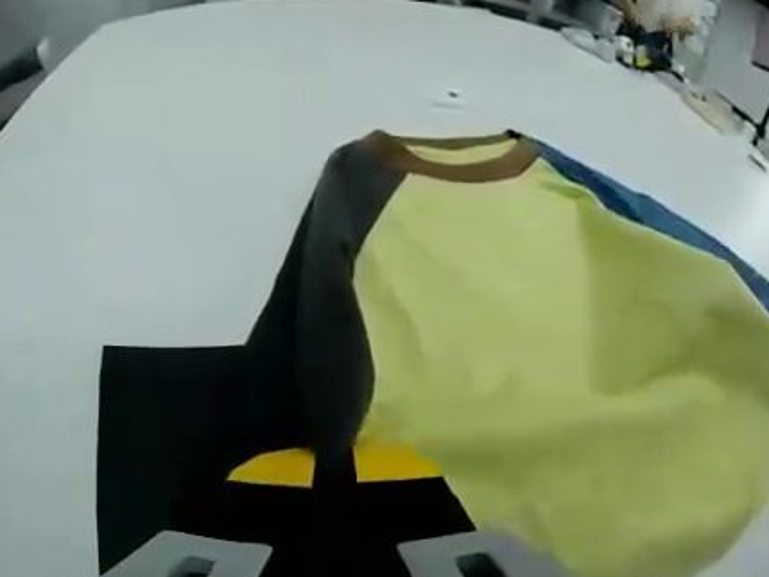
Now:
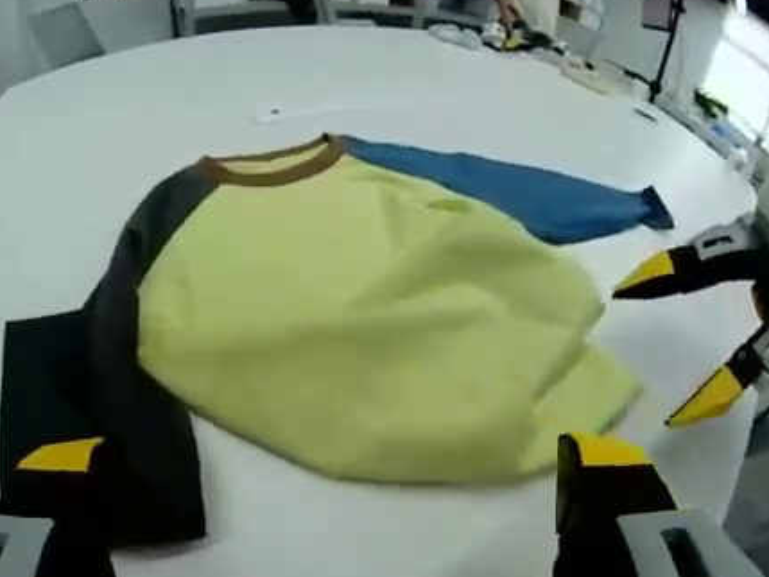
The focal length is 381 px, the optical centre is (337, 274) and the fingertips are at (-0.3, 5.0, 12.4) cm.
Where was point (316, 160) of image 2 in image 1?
[508, 159]
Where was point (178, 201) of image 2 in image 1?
[360, 189]
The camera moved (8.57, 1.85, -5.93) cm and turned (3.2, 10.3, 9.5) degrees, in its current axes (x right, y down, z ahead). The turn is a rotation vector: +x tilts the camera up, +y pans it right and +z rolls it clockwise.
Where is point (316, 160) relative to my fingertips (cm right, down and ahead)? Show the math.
Same point in image 1: (508, 159)
Lens distortion: too large to triangulate
Depth by eye ≈ 33.3 cm
Right of the camera ≈ -1.9 cm
Down from the camera ≈ -10.3 cm
Offset = (right, down, depth) − fingertips = (-1.9, -10.3, 33.3) − (-0.3, 5.0, 12.4) = (-1.6, -15.3, 20.9) cm
Between the fingers? no
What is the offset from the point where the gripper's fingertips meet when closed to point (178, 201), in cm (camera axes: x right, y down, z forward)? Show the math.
Same point in image 1: (360, 189)
Lens distortion: too large to triangulate
Depth by eye ≈ 27.3 cm
Right of the camera ≈ -12.3 cm
Down from the camera ≈ -5.6 cm
Offset = (right, down, depth) − fingertips = (-12.3, -5.6, 27.3) − (-0.3, 5.0, 12.4) = (-12.0, -10.6, 14.9) cm
Between the fingers? no
